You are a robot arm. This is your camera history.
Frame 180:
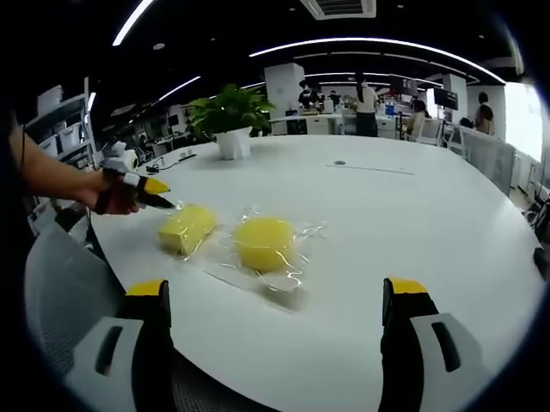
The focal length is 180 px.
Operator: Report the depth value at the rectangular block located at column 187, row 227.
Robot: approximately 268 mm
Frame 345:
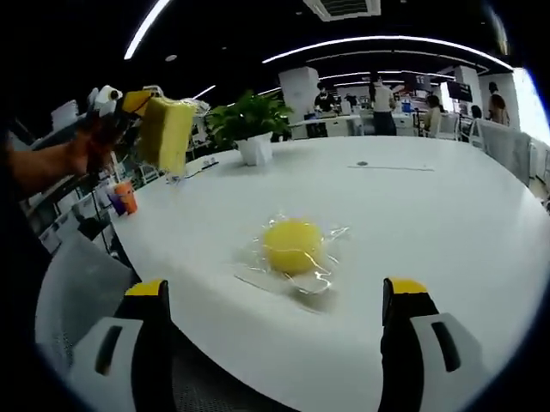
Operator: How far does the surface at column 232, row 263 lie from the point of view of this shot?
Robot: approximately 265 mm
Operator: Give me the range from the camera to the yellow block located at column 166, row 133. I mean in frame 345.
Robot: approximately 170 mm
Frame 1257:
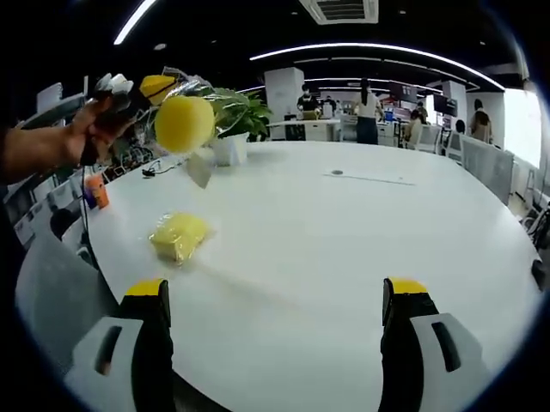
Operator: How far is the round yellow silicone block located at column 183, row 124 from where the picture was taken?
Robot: approximately 168 mm
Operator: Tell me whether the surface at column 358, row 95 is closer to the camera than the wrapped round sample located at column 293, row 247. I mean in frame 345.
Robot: no
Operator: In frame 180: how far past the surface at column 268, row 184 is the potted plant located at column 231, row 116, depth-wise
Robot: approximately 183 mm
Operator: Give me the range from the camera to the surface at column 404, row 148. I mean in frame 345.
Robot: approximately 598 mm
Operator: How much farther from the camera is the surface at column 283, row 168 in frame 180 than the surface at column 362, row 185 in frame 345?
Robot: 171 mm
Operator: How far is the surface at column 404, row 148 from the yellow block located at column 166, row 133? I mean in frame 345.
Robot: approximately 803 mm
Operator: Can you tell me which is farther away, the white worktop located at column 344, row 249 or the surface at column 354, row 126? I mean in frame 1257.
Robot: the surface at column 354, row 126
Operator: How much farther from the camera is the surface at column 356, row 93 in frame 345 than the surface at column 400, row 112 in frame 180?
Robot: 2448 mm
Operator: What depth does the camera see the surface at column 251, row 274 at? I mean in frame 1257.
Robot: approximately 237 mm
